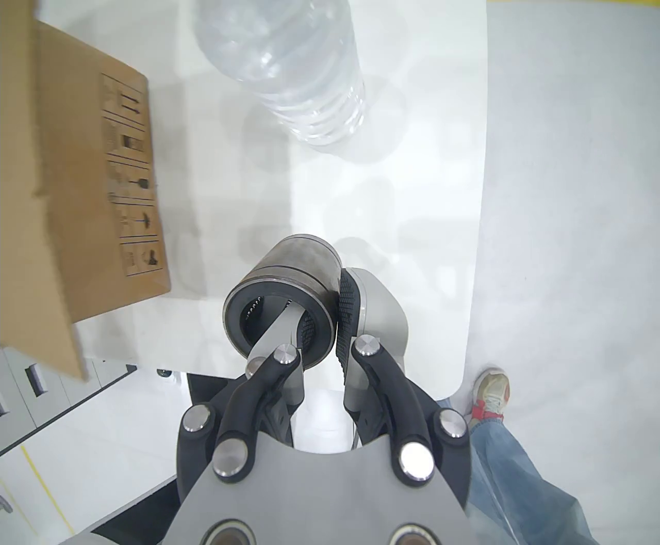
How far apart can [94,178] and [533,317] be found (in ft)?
3.357

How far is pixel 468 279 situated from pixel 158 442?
1.557m

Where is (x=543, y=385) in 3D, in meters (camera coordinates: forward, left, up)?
(0.760, -0.706, -0.348)

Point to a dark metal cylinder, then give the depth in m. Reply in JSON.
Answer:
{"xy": [289, 291], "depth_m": 0.106}

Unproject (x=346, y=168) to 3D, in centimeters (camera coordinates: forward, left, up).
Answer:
(23.3, -2.2, 10.1)

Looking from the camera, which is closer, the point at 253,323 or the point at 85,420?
the point at 253,323

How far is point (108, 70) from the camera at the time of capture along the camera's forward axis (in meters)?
0.211

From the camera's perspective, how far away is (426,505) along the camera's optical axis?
52mm

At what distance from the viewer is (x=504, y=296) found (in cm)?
74.5

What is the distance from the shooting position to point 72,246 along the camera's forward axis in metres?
0.201

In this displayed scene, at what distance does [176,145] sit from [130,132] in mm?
43

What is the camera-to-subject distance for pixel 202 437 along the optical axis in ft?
0.219

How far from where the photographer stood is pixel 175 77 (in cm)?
24.7

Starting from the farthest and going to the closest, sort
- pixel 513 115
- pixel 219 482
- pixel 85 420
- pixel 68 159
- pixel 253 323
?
pixel 85 420, pixel 513 115, pixel 68 159, pixel 253 323, pixel 219 482

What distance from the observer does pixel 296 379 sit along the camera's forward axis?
0.086m

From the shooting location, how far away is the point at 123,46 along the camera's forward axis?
25.4cm

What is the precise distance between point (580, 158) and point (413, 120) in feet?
2.624

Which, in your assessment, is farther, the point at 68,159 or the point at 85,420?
the point at 85,420

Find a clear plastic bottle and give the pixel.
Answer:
[293, 67]
